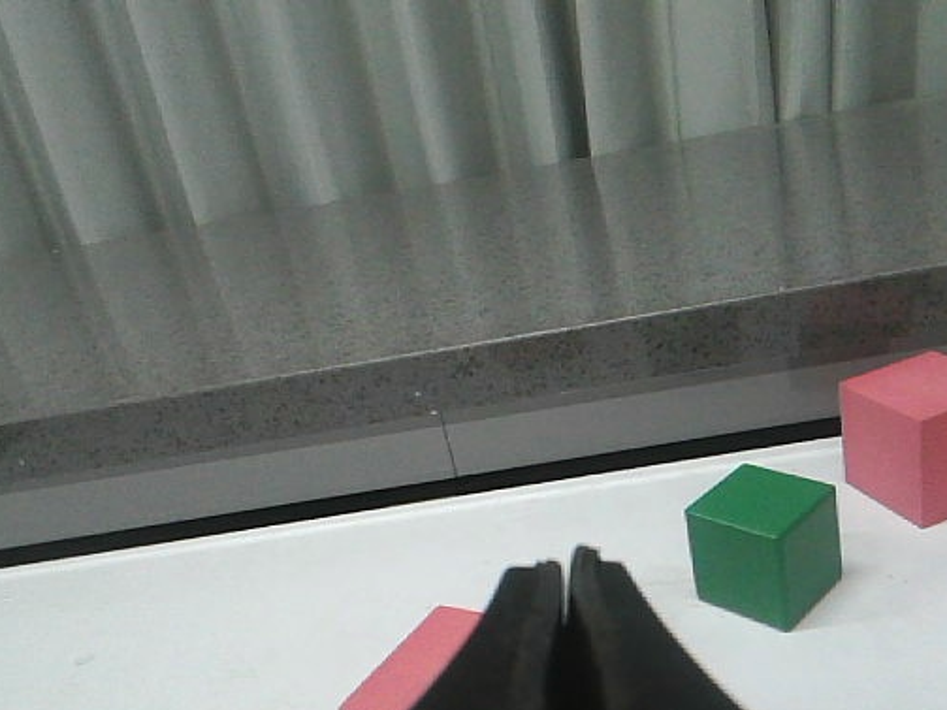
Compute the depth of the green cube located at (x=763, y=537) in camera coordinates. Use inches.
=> The depth of the green cube located at (x=763, y=537) is 15.3 inches.
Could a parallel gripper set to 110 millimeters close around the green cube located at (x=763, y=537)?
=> yes
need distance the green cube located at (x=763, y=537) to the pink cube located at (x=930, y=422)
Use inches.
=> Measured in 3D, the distance from the green cube located at (x=763, y=537) to the pink cube located at (x=930, y=422) is 4.3 inches.
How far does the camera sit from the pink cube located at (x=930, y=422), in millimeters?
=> The pink cube located at (x=930, y=422) sits 433 millimeters from the camera.
